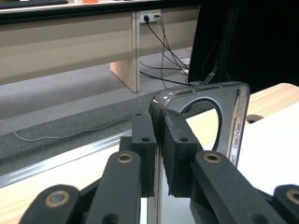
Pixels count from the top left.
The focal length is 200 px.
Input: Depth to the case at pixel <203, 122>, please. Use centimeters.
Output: Close to 47.3 centimeters.
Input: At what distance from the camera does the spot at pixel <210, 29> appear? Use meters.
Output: Estimated at 1.388 meters.
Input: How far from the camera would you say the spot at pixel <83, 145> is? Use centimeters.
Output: Looks like 133.5 centimeters.
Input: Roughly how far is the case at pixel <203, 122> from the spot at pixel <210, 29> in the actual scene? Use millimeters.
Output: Best guess: 1123 millimeters.
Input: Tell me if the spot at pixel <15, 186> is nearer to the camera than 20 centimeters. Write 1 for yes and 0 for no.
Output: 0
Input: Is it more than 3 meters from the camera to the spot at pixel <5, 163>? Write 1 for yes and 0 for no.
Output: 0
